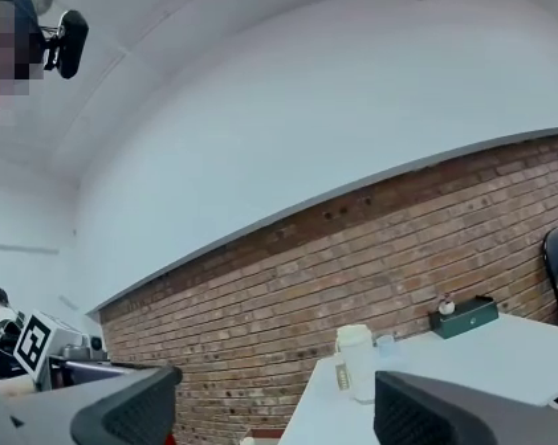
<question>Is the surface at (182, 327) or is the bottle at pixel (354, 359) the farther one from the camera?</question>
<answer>The surface at (182, 327)</answer>
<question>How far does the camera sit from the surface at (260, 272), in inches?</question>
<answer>37.5 in</answer>
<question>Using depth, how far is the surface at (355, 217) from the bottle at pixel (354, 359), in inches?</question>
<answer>24.4 in</answer>
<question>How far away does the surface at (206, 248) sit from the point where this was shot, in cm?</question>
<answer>96.6 cm</answer>
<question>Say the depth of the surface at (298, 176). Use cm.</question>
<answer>85.9 cm</answer>
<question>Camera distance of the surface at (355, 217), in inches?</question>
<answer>34.2 in</answer>
